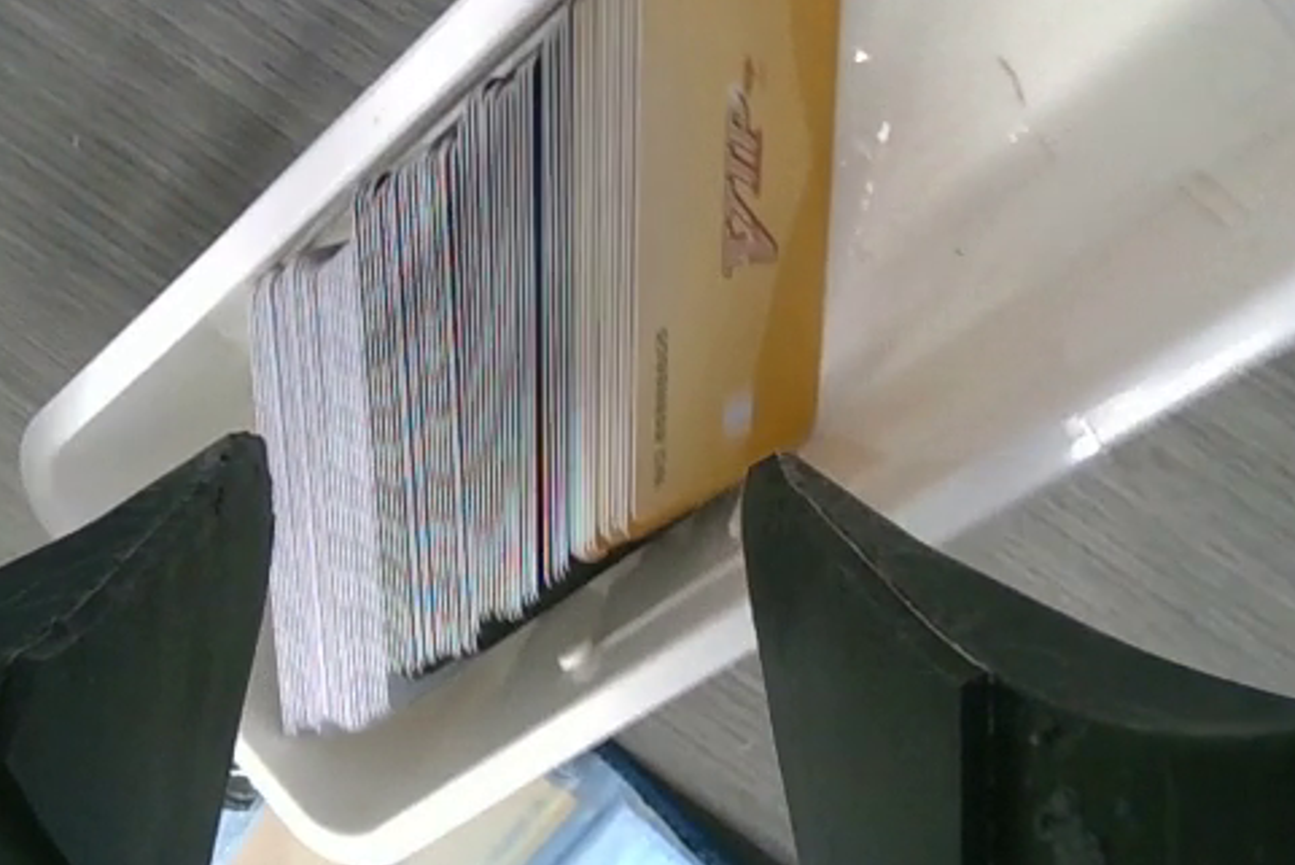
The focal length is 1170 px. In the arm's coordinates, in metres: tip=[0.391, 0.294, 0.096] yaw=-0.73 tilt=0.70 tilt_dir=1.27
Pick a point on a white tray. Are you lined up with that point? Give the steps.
White tray: pixel (1191, 125)
Going straight down, the gripper lands at: (567, 400)
Error right in the image ≈ 0.087 m
Error up in the image ≈ 0.039 m
Image right, in the arm's axes = (cos(yaw), sin(yaw)) = (cos(-0.73), sin(-0.73)) = (0.745, -0.667)
Image up, in the arm's axes = (-sin(yaw), cos(yaw)) = (0.667, 0.745)
Move = error right × image right + error up × image up = 0.087 × (0.745, -0.667) + 0.039 × (0.667, 0.745) = (0.091, -0.029) m
Goal = tip + move = (0.391, 0.294) + (0.091, -0.029) = (0.482, 0.265) m
Length of the move = √(0.091² + (-0.029)²) = 0.096 m
Lined up (within 0.02 m)? 0.096 ≥ 0.02, so no
